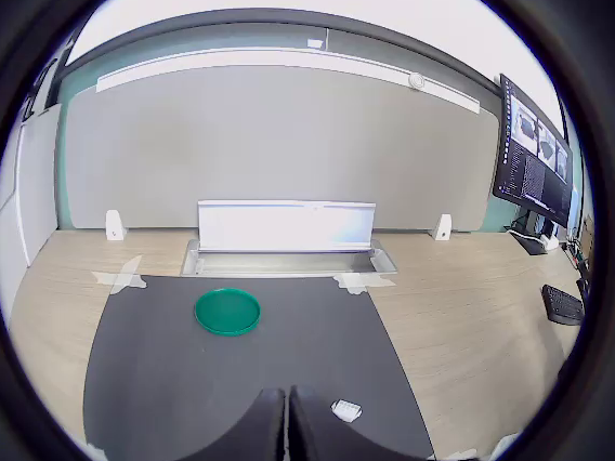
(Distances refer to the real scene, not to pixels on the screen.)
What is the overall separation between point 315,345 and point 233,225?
269 millimetres

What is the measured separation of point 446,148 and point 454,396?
466 mm

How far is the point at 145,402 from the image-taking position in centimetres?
21.8

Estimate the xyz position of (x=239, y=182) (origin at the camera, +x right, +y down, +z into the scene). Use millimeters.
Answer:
(-113, -81, 506)

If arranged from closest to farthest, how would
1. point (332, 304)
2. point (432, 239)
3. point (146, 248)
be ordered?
point (332, 304)
point (146, 248)
point (432, 239)

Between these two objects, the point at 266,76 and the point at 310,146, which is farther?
the point at 310,146

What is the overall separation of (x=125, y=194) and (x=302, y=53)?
40.3 centimetres

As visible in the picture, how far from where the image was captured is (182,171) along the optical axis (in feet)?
1.562

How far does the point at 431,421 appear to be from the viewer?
0.752 ft

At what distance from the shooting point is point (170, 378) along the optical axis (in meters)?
0.261

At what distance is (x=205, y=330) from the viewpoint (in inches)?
13.36

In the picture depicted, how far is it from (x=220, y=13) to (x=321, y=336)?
1.807 feet

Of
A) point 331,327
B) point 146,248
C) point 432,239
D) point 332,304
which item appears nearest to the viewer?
point 331,327

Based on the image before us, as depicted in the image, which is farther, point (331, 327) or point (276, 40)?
point (276, 40)

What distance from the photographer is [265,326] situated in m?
0.363

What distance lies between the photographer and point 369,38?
0.455 m

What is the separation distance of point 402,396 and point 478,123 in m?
0.554

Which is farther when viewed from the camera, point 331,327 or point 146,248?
point 146,248

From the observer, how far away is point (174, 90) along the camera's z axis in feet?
1.317

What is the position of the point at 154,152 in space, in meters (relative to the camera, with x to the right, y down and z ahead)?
(-0.261, -0.137, 0.447)

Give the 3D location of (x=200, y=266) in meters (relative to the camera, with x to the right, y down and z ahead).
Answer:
(-0.174, 0.059, 0.477)

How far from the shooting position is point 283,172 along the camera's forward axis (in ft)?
1.674

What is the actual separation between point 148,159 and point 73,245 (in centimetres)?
27.4
